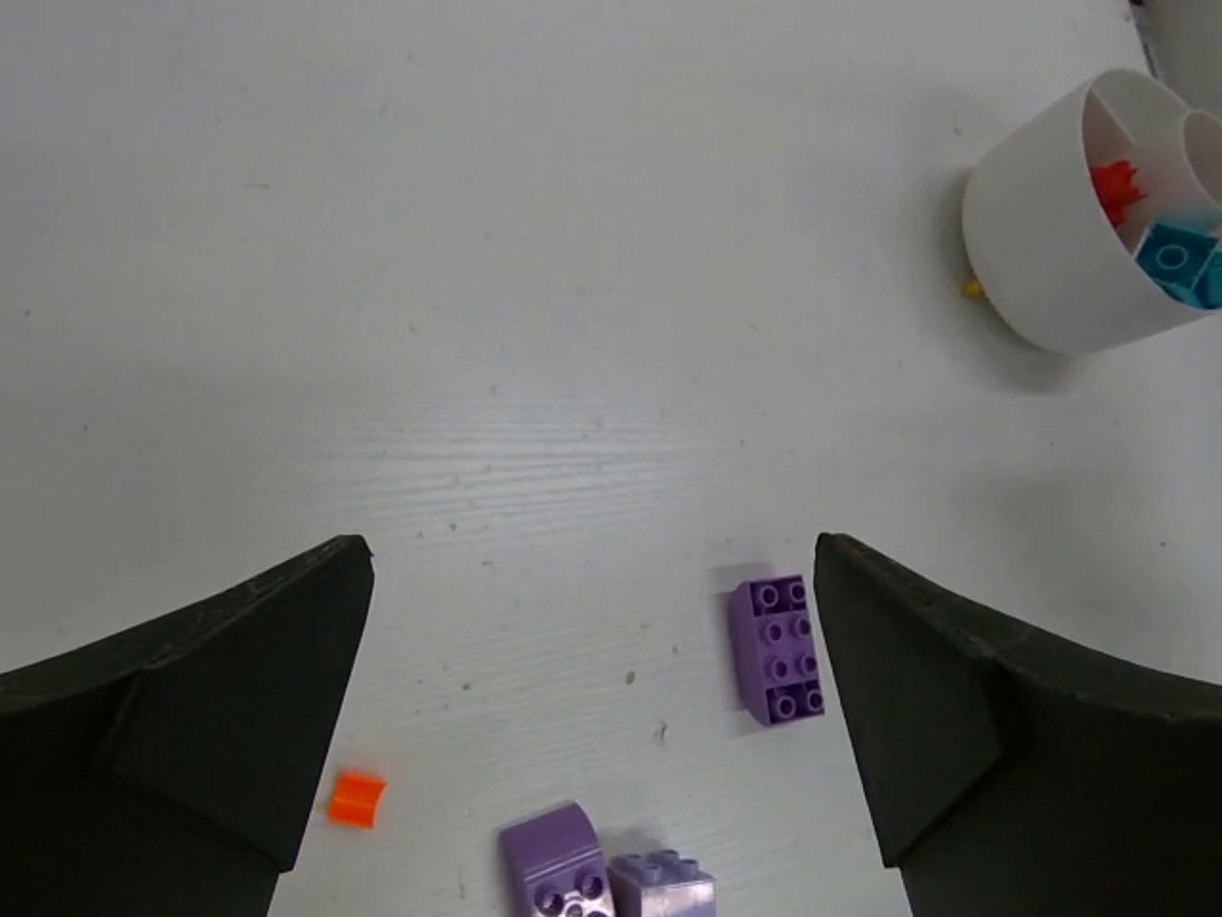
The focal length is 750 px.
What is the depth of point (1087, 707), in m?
0.064
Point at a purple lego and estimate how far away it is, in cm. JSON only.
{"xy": [770, 619], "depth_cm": 33.0}
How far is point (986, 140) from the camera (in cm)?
51.0
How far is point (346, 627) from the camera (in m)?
0.140
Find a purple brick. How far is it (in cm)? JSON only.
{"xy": [659, 883], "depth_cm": 27.3}
